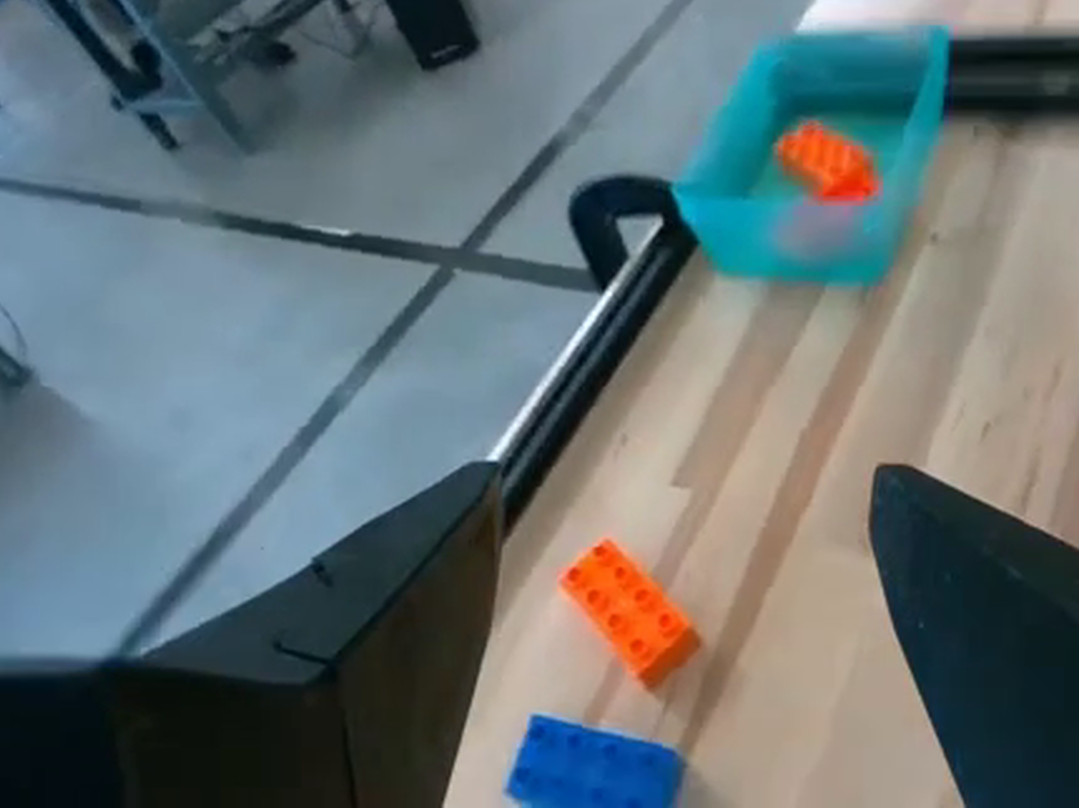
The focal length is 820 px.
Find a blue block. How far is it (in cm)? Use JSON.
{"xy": [595, 766], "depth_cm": 31.4}
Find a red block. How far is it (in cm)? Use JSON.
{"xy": [628, 603], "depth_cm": 35.8}
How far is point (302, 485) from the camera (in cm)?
180.5
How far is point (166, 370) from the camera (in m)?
2.321
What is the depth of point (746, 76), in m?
0.552
